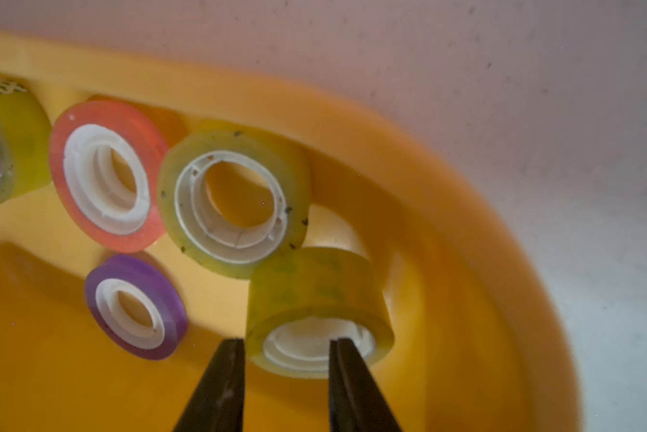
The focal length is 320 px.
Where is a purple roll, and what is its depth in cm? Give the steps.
Pixel: (127, 275)
Endpoints: (101, 264), (174, 350)
Span in pixels = √((174 - 101)² + (350 - 264)²) = 113 px
Real span ≈ 5.3 cm
Depth = focal length × real span / span in pixels = 320 × 5.3 / 113 = 15.0 cm
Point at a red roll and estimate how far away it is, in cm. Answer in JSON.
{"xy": [98, 129], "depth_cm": 11.8}
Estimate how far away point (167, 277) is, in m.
0.154
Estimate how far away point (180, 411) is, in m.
0.156
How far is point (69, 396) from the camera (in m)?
0.160
